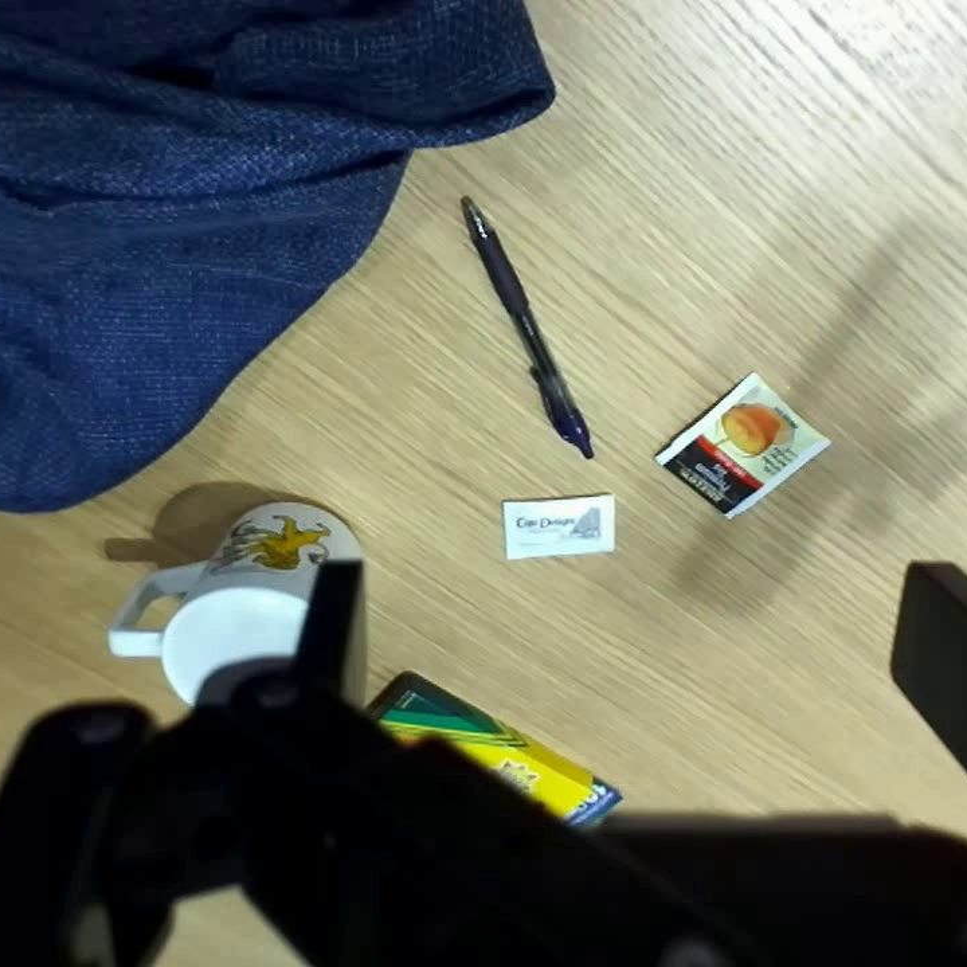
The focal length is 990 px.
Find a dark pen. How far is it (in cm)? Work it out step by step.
Position in the image: (551, 387)
Endpoints: (464, 197), (582, 453)
Apparent size = sqrt((582 - 464)^2 + (453 - 197)^2) = 282 px
True size: about 13.6 cm
Depth = focal length * true size / apparent size = 990 * 13.6 / 282 = 47.7 cm
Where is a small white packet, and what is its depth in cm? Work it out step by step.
Position in the image: (563, 525)
Endpoints: (505, 531), (614, 523)
Apparent size = sqrt((614 - 505)^2 + (531 - 523)^2) = 109 px
True size: about 5.7 cm
Depth = focal length * true size / apparent size = 990 * 5.7 / 109 = 51.8 cm
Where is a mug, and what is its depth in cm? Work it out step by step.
Position in the image: (235, 622)
Endpoints: (154, 656), (352, 532)
Apparent size = sqrt((352 - 154)^2 + (656 - 532)^2) = 234 px
True size: about 11.5 cm
Depth = focal length * true size / apparent size = 990 * 11.5 / 234 = 48.7 cm
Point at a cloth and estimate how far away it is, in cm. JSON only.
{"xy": [43, 192], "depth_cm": 36.3}
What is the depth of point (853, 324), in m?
0.45
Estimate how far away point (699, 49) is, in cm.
38.8
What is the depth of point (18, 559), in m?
0.56
